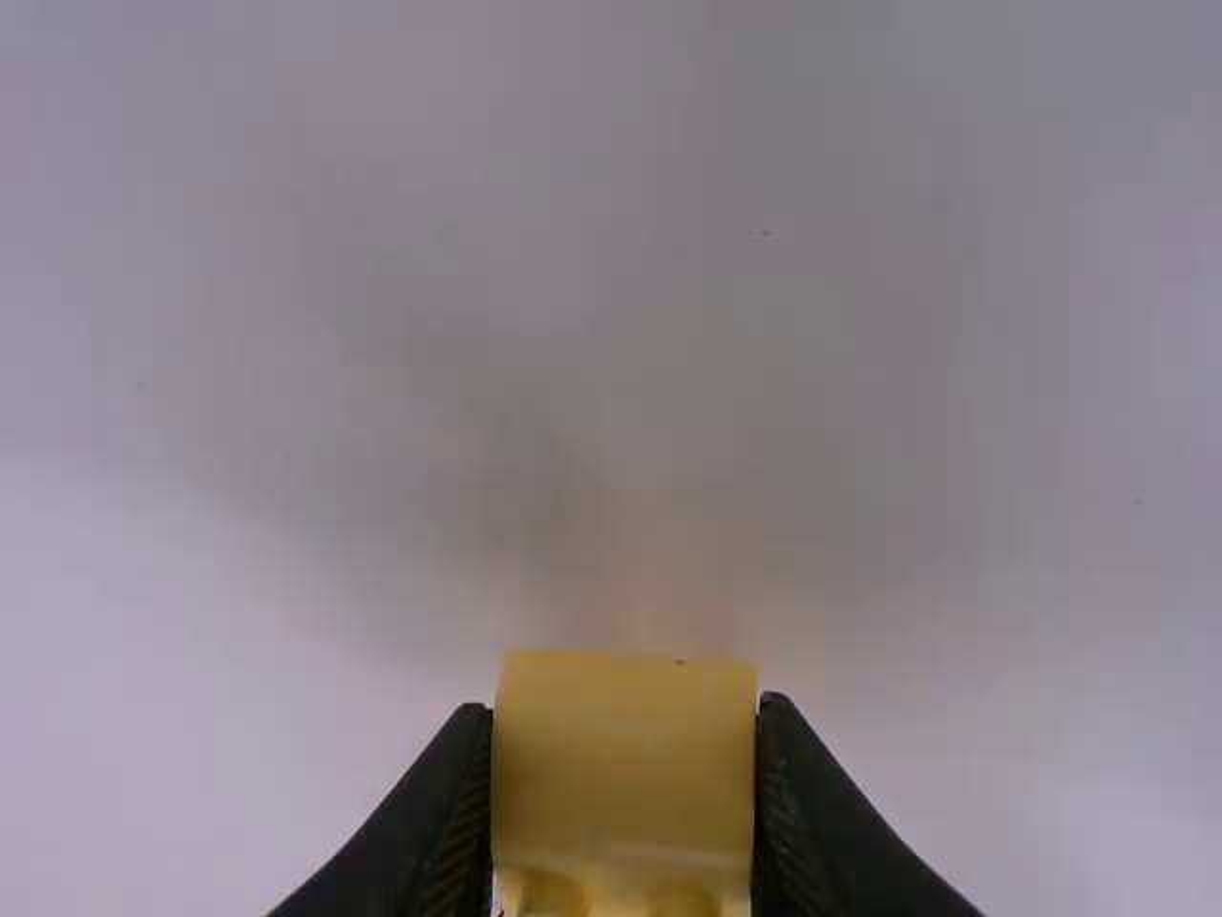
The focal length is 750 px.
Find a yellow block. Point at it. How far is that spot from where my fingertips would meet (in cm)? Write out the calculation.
Where the fingertips would meet: pixel (618, 742), depth ≈ 9.5 cm
Yellow block: pixel (621, 753), depth ≈ 8.5 cm
Forward = object depth - fingertip depth = 8.5 - 9.5 = -1.0 cm
Right of the fingertips ≈ 0.0 cm
Down from the fingertips ≈ -0.2 cm
Straight-line distance = √(forward² + right² + down²) = √((-1.0)² + 0.0² + (-0.2)²) = 1.0 cm
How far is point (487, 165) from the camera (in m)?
0.09
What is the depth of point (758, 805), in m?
0.08
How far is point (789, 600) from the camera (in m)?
0.12
